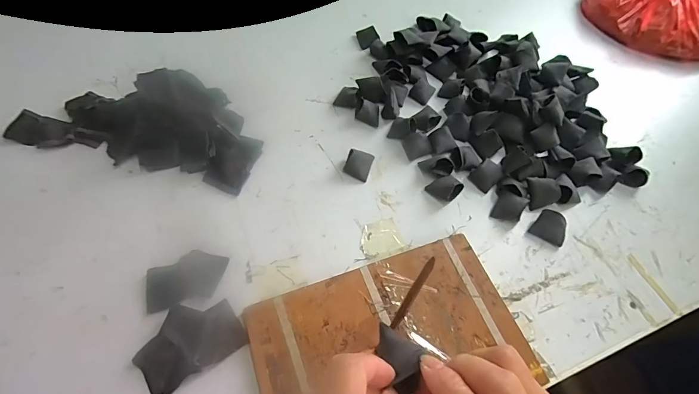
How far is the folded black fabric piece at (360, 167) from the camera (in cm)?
49.7
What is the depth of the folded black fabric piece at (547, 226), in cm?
45.5
